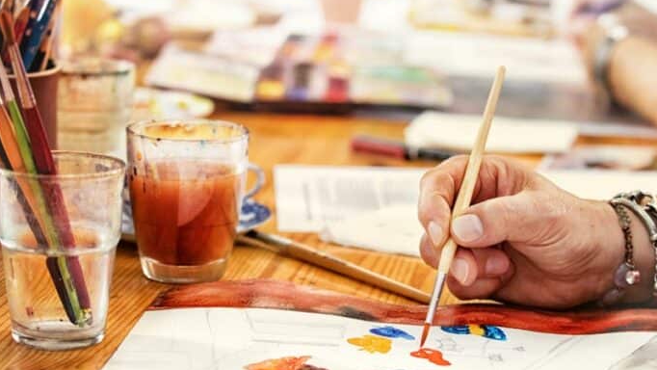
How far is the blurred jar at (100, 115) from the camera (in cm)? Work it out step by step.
Edges: (96, 58), (96, 153)
Real size ~ 6.0 cm
Size in the image = 153 - 58 = 95 px
Focal length ~ 2200 px
Depth = focal length * real size / size in the image = 2200 * 6.0 / 95 = 138.9 cm
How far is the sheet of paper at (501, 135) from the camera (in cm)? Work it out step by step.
Edges: (405, 128), (575, 141)
Real size ~ 12.7 cm
Size in the image = sqrt((575 - 405)**2 + (141 - 128)**2) = 170 px
Depth = focal length * real size / size in the image = 2200 * 12.7 / 170 = 164.4 cm
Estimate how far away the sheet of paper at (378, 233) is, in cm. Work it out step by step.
Edges: (323, 226), (421, 239)
Real size ~ 6.1 cm
Size in the image = sqrt((421 - 323)**2 + (239 - 226)**2) = 99 px
Depth = focal length * real size / size in the image = 2200 * 6.1 / 99 = 135.6 cm
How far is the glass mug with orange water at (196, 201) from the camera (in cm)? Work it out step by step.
Edges: (188, 120), (188, 283)
Real size ~ 9.1 cm
Size in the image = 283 - 120 = 163 px
Depth = focal length * real size / size in the image = 2200 * 9.1 / 163 = 122.8 cm
